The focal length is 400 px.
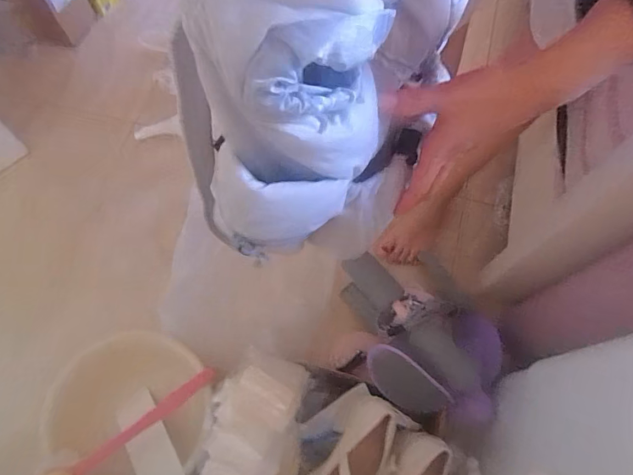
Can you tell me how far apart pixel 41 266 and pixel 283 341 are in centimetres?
55.3

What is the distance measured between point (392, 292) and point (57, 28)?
999 mm

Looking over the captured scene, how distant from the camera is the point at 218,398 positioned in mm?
500

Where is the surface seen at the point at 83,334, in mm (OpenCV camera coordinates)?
(-459, 192, 755)

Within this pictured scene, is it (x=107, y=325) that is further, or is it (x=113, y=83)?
(x=113, y=83)

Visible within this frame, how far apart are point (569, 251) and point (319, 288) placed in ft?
1.361

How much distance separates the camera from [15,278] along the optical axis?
2.690 ft

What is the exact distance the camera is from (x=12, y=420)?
0.643m

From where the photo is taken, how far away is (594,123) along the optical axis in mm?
564

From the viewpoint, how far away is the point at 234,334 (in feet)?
2.320

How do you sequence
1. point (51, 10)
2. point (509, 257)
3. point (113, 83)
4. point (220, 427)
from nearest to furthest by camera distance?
point (220, 427)
point (509, 257)
point (51, 10)
point (113, 83)

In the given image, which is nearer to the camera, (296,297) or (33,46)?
(296,297)

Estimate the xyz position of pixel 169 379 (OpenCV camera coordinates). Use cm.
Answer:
(-27.0, 26.1, 69.9)

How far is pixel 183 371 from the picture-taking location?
703 mm

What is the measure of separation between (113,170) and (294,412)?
2.404 feet

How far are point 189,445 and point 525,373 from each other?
52.0 centimetres

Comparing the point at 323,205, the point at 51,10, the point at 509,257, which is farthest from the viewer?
the point at 51,10

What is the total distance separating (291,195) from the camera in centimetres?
29.5

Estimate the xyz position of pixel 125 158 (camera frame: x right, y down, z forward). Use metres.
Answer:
(-0.446, -0.180, 0.946)

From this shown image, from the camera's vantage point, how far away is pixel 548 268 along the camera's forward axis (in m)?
0.595

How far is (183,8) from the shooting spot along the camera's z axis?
0.216m

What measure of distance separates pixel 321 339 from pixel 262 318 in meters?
0.117

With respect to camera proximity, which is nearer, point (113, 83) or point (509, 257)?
point (509, 257)
